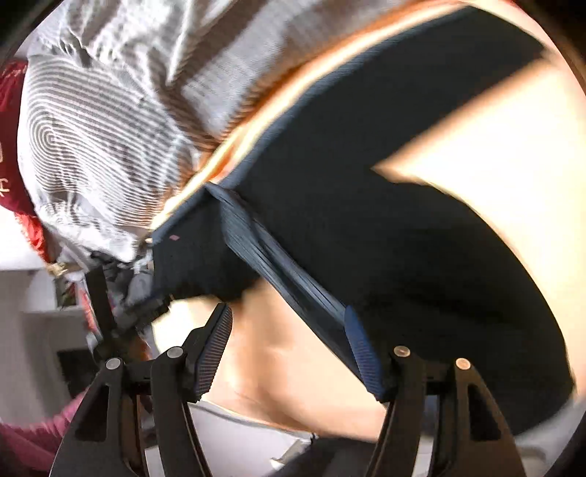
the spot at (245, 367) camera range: 0.275 metres
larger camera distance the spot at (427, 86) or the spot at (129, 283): the spot at (129, 283)
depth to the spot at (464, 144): 0.120 metres
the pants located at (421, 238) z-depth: 0.146 metres
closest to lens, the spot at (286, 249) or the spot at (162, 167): the spot at (286, 249)
